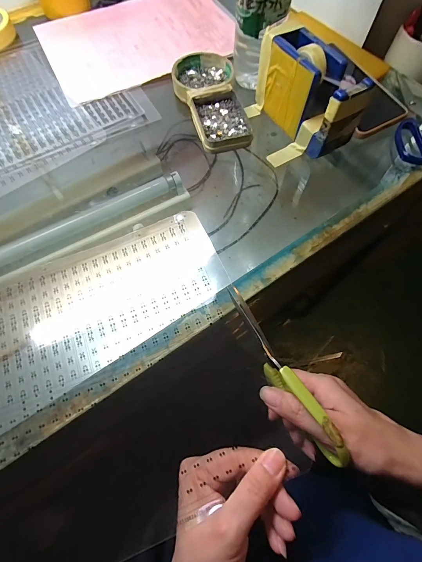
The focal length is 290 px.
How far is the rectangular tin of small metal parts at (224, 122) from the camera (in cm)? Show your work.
Edges: (209, 87), (231, 150)
True size ≈ 8.3 cm
Apparent size = √((231 - 209)² + (150 - 87)²) = 67 px
Depth = focal length · true size / apparent size = 290 · 8.3 / 67 = 35.9 cm
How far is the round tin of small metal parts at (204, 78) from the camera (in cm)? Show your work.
Edges: (171, 78), (233, 78)
True size ≈ 8.5 cm
Apparent size = 233 - 171 = 62 px
Depth = focal length · true size / apparent size = 290 · 8.5 / 62 = 39.8 cm
